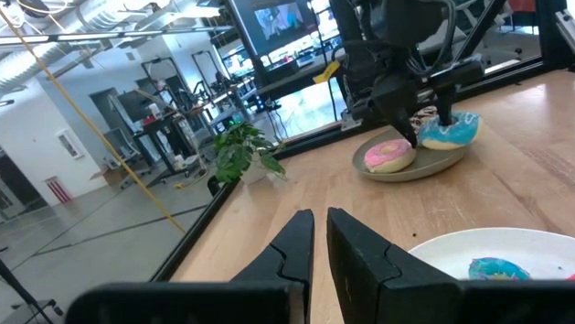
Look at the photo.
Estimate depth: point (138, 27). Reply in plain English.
It's 421 cm away.
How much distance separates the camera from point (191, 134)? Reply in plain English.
391 cm.
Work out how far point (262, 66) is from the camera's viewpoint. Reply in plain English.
Depth: 111 cm.
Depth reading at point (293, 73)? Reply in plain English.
Around 112 cm.
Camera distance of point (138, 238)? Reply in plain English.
Depth: 277 cm.
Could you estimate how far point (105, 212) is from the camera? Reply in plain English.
403 cm, roughly.
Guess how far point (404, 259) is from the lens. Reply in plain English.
Roughly 7 cm.
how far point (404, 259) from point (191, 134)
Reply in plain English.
Around 407 cm.
